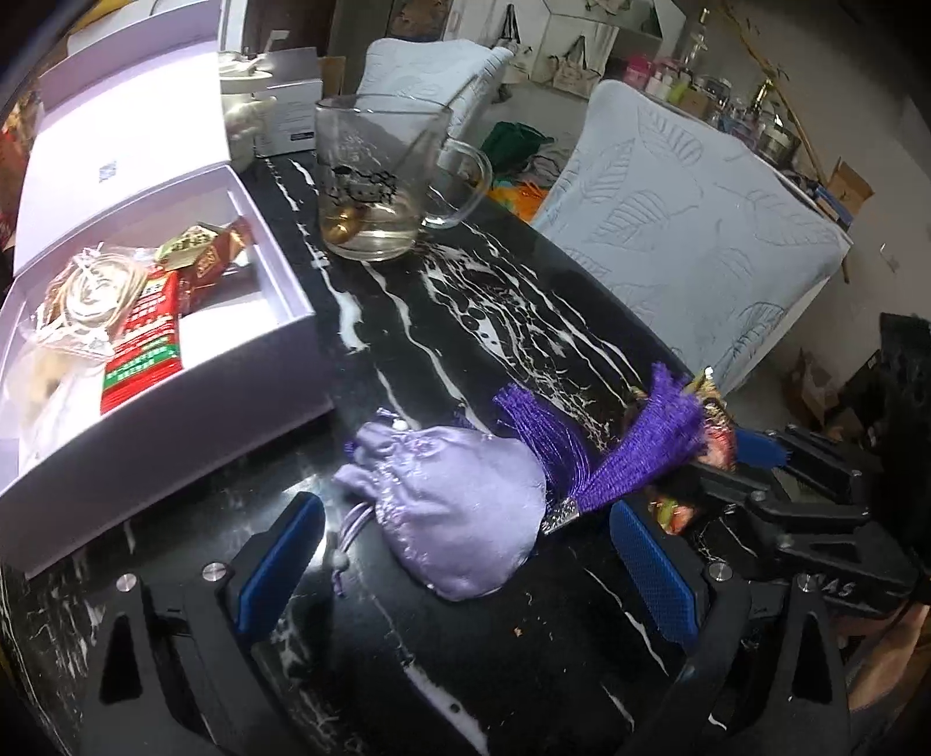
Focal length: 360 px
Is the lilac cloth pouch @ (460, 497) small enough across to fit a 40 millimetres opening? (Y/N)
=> N
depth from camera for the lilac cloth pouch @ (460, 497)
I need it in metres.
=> about 0.106 metres
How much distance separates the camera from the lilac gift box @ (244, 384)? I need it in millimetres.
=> about 111 millimetres
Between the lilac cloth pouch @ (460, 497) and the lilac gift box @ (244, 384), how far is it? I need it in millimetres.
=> about 85 millimetres
